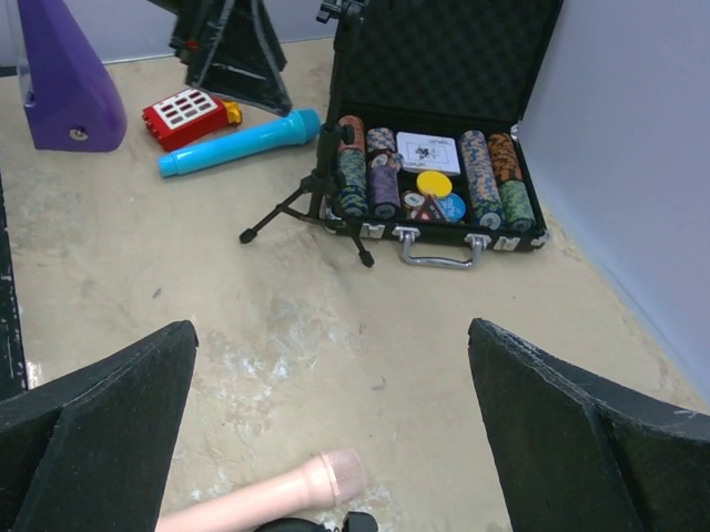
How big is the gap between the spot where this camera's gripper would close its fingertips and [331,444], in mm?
370

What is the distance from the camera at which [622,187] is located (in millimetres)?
658

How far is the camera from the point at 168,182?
2.075 feet

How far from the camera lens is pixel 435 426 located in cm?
51.4

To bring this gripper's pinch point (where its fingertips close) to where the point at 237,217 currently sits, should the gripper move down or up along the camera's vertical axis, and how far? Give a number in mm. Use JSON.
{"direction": "up", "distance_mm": 91}

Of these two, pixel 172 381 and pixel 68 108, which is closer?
pixel 172 381

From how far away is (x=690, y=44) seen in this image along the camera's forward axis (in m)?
0.55

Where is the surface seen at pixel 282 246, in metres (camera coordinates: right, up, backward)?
(-0.093, 0.024, -0.607)

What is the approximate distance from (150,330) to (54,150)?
31.1cm

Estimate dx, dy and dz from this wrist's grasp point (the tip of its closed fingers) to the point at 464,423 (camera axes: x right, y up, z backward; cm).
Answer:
(12.6, -14.3, -37.5)

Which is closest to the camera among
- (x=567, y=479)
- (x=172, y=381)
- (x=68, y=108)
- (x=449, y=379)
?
(x=567, y=479)

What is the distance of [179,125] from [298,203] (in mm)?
194

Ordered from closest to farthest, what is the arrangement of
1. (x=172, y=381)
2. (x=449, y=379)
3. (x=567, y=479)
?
(x=567, y=479) → (x=172, y=381) → (x=449, y=379)

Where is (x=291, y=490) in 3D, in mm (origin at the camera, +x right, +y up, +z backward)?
(-57, -198, -418)

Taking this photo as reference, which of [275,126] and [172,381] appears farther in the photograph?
[275,126]

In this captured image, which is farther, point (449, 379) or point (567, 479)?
point (449, 379)

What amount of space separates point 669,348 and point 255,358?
52.6cm

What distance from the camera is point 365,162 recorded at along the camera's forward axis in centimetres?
67.3

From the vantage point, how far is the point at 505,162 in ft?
2.32

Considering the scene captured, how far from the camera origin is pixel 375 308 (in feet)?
1.91

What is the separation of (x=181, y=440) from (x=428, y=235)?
380 millimetres

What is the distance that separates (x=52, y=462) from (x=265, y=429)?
431 millimetres

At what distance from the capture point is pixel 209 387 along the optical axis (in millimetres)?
492

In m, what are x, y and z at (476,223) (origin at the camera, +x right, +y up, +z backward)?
(0.163, 0.057, -0.658)

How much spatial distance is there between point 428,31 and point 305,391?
51.5cm

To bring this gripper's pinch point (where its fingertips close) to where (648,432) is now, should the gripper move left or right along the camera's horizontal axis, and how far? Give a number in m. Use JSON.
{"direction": "right", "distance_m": 0.048}

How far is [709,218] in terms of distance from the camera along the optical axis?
0.57m
